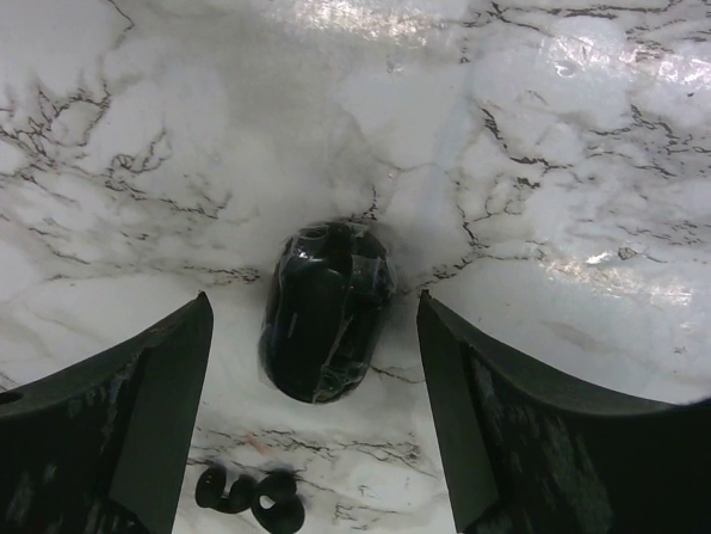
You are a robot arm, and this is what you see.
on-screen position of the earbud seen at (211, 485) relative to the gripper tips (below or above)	below
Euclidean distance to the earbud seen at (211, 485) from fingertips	0.115 m
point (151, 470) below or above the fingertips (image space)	below
